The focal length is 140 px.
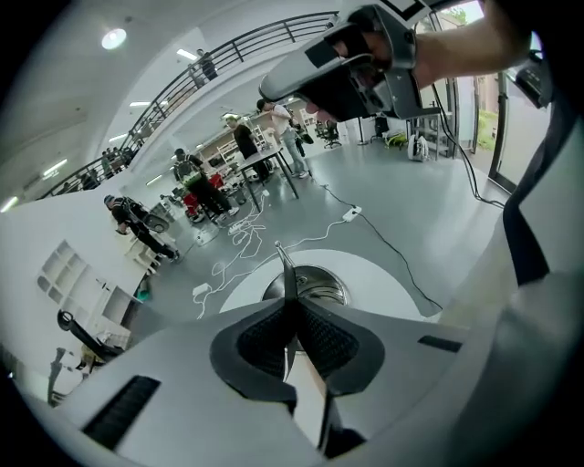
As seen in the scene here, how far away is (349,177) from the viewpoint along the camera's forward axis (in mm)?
2556

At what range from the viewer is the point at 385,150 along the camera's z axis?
2.971 m

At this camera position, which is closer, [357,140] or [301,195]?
[301,195]

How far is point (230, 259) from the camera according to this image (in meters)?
2.070

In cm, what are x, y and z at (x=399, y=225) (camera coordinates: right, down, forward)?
(123.5, -6.6, 135.7)

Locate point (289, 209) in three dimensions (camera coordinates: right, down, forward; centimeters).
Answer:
(-3.6, -40.6, 250.3)

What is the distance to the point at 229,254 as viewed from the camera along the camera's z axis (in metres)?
2.161

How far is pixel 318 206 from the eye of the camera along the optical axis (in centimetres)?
222.9

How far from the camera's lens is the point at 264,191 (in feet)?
12.308

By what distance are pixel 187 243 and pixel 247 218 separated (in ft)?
6.948

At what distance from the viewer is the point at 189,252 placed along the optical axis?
287.2cm

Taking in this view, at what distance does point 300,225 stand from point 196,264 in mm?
2138

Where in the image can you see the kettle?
(314, 285)

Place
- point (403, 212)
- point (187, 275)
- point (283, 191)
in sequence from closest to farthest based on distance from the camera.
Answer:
point (403, 212), point (187, 275), point (283, 191)

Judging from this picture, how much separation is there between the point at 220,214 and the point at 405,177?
427.0 centimetres

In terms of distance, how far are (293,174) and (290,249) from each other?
8.306 ft

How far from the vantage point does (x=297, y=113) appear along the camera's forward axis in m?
8.382

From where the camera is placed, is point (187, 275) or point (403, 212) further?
point (187, 275)
